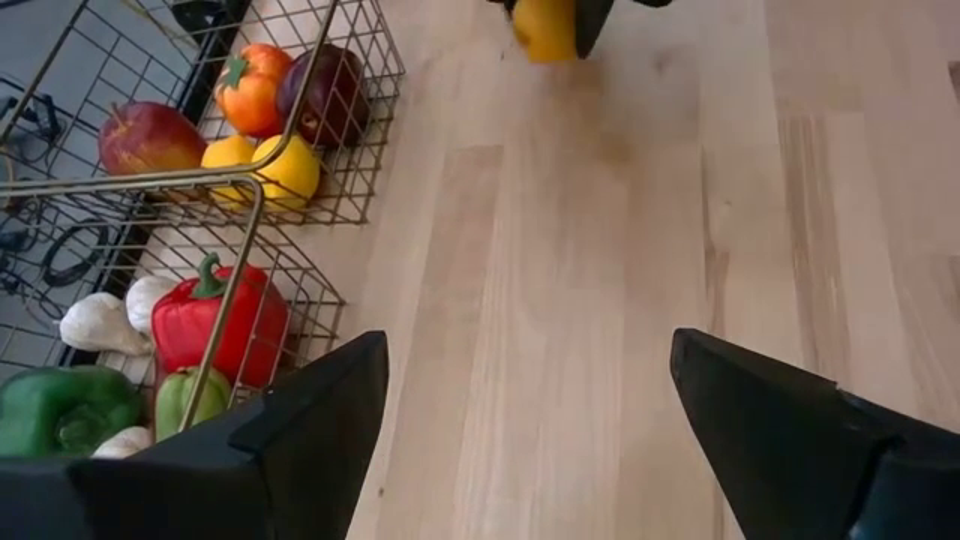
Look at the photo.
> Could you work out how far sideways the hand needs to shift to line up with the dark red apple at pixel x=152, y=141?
It's 28.4 centimetres to the left.
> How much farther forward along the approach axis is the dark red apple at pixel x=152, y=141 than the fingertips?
31.2 centimetres more.
